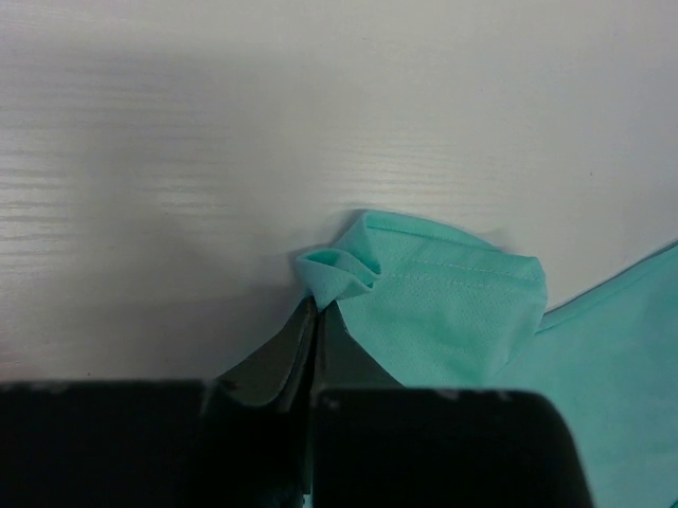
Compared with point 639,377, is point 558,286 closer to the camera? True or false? true
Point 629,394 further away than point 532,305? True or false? true
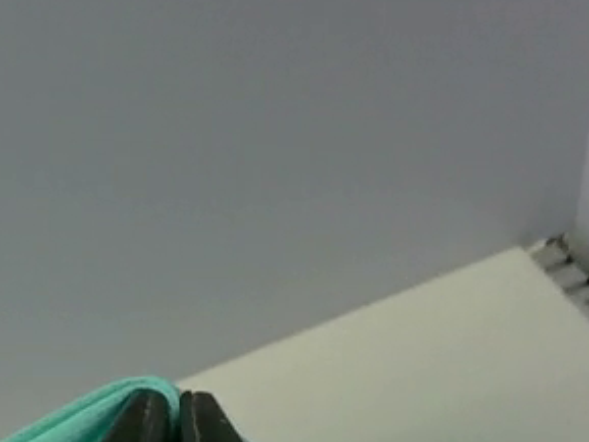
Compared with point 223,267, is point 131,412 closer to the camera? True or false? true
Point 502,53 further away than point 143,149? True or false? true
